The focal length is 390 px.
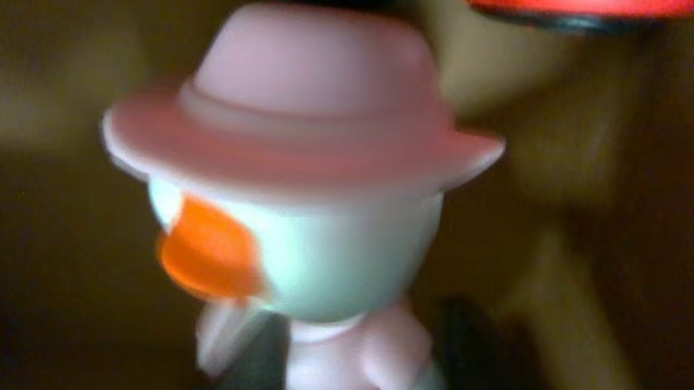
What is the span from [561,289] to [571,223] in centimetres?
2.6

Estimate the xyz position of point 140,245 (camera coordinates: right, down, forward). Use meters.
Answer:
(-0.064, 0.016, 0.118)

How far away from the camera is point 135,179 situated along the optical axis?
10.7 centimetres

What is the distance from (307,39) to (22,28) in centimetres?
6.9

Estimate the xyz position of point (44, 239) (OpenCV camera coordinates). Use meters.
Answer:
(-0.093, 0.014, 0.116)

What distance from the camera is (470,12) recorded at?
8.9 centimetres

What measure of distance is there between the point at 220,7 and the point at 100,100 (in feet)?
0.130

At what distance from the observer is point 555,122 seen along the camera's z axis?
10.4 centimetres

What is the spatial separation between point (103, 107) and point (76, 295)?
2.76 inches

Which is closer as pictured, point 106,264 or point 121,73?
point 121,73

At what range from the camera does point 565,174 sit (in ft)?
0.366

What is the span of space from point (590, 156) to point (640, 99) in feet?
0.059

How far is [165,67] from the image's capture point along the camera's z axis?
0.092 m

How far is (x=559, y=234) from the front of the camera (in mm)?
122

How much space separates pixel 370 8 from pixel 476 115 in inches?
1.52

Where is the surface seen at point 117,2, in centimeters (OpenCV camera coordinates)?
(-5.2, -4.3, 8.5)

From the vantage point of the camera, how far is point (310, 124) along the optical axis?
77mm

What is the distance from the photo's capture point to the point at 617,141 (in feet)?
0.345

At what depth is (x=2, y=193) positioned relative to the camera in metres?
0.108

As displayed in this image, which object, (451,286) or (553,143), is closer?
(553,143)
